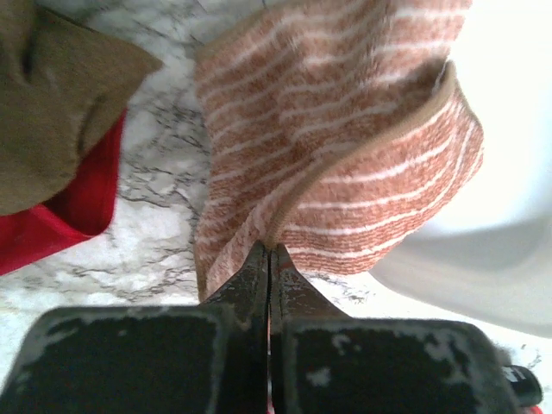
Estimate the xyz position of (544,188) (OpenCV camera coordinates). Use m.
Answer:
(0.176, -0.013, 0.219)

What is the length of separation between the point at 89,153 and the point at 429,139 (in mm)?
207

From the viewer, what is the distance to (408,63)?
0.487 ft

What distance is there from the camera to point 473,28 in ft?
0.68

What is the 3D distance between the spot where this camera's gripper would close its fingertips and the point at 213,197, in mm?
74

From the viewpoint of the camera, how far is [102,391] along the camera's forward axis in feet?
0.10

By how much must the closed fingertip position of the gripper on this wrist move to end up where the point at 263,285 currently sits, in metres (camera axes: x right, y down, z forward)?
(0.003, 0.004, -0.054)

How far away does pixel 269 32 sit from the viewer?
194 millimetres

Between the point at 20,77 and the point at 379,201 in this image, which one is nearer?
the point at 379,201

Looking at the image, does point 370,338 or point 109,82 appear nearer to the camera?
point 370,338

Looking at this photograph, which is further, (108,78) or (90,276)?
(90,276)

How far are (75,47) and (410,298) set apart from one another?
0.839 feet

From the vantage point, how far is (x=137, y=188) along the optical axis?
0.23m

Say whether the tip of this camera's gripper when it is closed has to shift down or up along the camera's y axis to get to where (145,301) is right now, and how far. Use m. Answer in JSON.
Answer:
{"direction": "down", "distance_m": 0.050}

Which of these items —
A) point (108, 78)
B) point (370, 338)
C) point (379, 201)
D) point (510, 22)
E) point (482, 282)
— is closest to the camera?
point (370, 338)

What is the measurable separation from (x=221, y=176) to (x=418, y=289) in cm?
15.5

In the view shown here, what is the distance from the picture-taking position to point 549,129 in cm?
21.3

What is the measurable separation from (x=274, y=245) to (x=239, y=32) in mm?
138

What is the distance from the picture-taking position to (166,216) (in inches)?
9.25

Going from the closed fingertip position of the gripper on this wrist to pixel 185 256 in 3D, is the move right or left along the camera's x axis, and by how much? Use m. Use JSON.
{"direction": "left", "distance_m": 0.057}

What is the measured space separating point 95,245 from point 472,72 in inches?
10.96

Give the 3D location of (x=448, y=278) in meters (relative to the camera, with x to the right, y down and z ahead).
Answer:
(0.119, 0.048, 0.231)

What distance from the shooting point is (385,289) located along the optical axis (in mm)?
234

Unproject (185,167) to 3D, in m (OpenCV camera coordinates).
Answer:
(-0.061, -0.027, 0.229)

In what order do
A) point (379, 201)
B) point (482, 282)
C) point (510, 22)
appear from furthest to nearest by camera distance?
point (482, 282), point (510, 22), point (379, 201)

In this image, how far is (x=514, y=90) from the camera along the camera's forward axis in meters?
0.21

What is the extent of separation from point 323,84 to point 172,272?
6.38 inches
